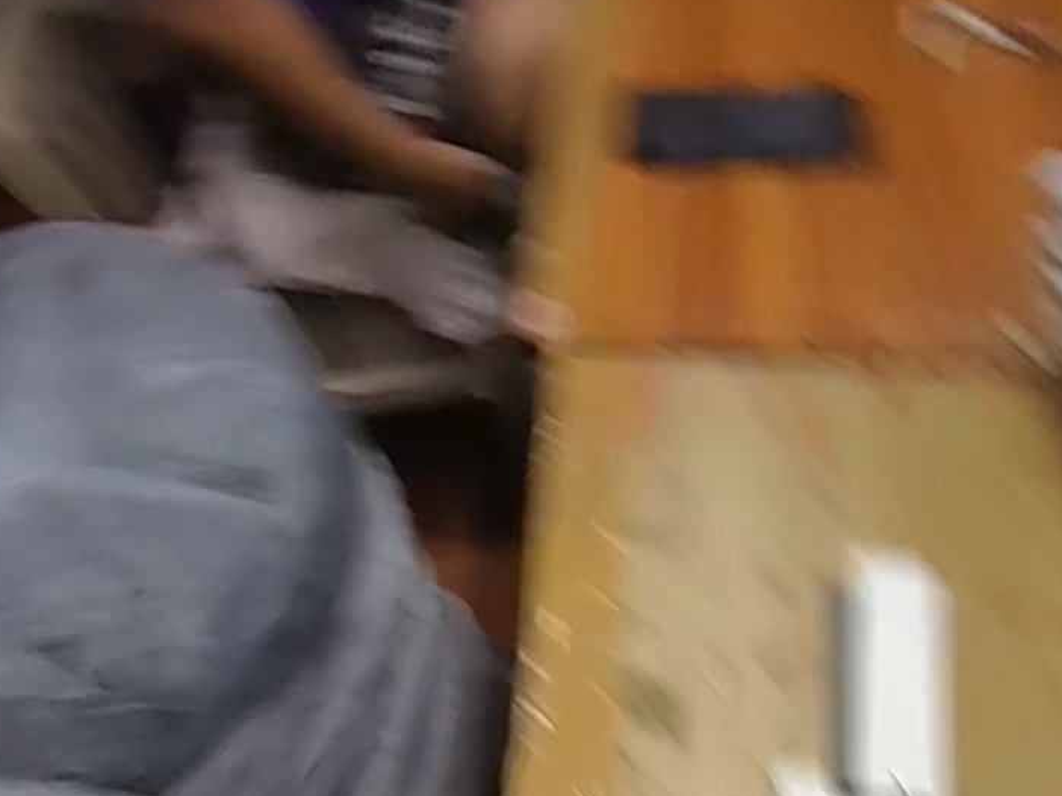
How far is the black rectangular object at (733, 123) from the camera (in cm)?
68.5
